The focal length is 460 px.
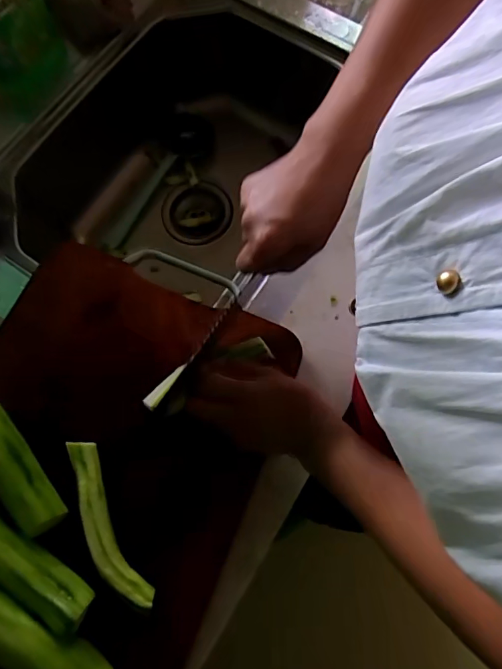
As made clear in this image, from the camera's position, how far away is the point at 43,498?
39.2 cm

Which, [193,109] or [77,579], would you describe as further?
[193,109]

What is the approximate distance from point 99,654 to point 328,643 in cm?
117.4

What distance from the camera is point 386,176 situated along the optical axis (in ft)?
0.796

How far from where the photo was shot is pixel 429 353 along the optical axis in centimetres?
22.2

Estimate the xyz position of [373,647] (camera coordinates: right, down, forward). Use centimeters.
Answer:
(33.5, 83.7, 135.4)

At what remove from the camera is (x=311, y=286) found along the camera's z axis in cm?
48.7

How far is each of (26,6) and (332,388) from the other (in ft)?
1.761

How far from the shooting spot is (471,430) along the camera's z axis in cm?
20.0

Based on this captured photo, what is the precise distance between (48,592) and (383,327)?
0.320m

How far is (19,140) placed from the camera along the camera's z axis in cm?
51.3

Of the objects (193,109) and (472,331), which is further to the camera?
(193,109)

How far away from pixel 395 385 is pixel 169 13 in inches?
23.49

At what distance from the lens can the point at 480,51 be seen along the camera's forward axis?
206 mm

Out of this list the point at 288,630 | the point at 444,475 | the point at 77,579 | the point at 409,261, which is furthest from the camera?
the point at 288,630

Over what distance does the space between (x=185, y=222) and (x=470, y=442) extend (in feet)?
1.997

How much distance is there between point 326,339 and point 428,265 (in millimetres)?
259

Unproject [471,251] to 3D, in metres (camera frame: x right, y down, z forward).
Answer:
(0.101, -0.039, 0.205)

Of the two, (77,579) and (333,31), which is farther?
(333,31)

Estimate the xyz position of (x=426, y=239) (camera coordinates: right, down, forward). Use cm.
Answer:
(8.7, -4.8, 22.2)

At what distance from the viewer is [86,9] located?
54.4 centimetres

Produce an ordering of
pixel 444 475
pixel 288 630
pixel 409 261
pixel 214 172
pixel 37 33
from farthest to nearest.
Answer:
pixel 288 630 > pixel 214 172 > pixel 37 33 > pixel 409 261 > pixel 444 475

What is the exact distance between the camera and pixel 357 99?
30.5cm
